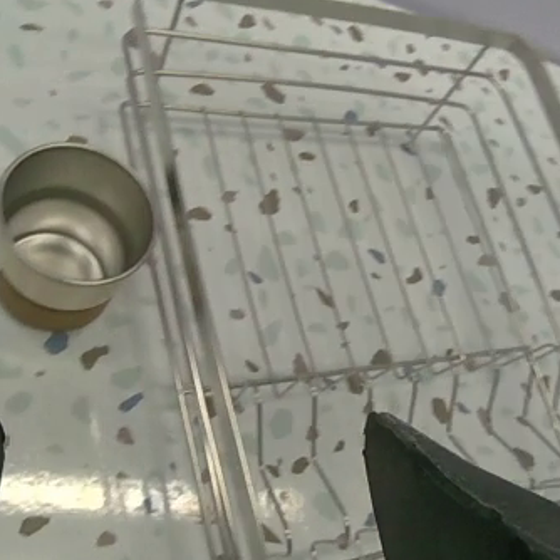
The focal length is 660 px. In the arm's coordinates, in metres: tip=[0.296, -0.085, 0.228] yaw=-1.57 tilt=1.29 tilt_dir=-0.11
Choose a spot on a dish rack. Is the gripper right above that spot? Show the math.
Dish rack: at (388, 232)
Where the gripper would land: (42, 530)
Offset right in the image ≈ 0.236 m
Offset up in the image ≈ 0.230 m
Image right, in the arm's axes = (cos(yaw), sin(yaw)) = (cos(-1.57), sin(-1.57)) = (0.001, -1.000)
Image up, in the arm's axes = (-sin(yaw), cos(yaw)) = (1.000, 0.001)
Move = offset right × image right + offset up × image up = 0.236 × (0.001, -1.000) + 0.230 × (1.000, 0.001) = (0.230, -0.236) m
Goal = tip + move = (0.296, -0.085) + (0.230, -0.236) = (0.526, -0.321) m
Distance to move = √(0.230² + (-0.236)²) = 0.330 m
Lined up (within 0.02 m)? 0.330 ≥ 0.02, so no
